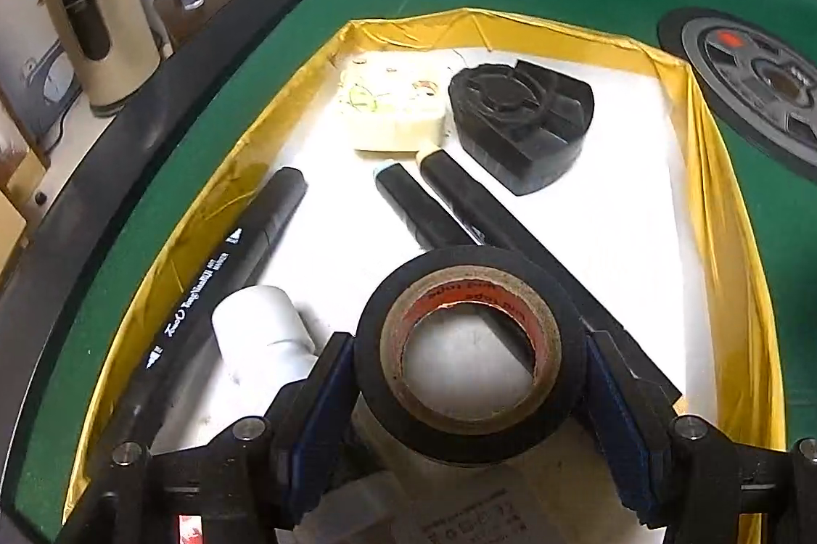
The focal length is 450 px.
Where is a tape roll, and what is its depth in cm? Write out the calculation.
Pixel: (496, 278)
Endpoints: (354, 355), (585, 355)
Apparent size = 585 - 354 = 231 px
Actual size: about 5.6 cm
Distance from the camera = focal length * actual size / apparent size = 450 * 5.6 / 231 = 10.9 cm
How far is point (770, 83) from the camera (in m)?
0.27
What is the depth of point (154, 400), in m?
0.10
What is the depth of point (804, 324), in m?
0.16
